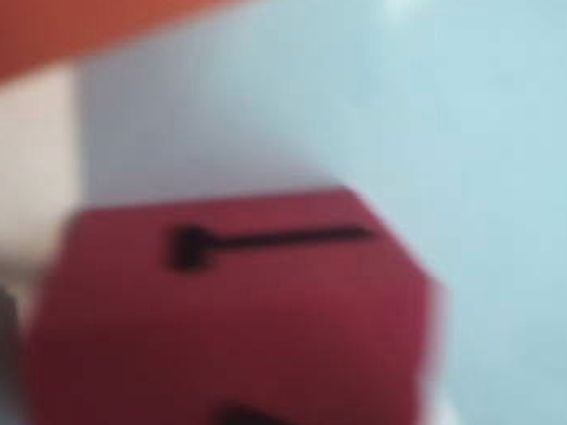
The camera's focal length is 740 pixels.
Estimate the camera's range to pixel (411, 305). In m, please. 0.095
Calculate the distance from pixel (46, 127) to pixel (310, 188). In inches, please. 1.9
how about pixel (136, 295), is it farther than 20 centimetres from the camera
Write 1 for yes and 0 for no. 0
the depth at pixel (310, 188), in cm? 14.2
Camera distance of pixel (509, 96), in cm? 14.2
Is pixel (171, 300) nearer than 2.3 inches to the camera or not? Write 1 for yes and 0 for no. 0
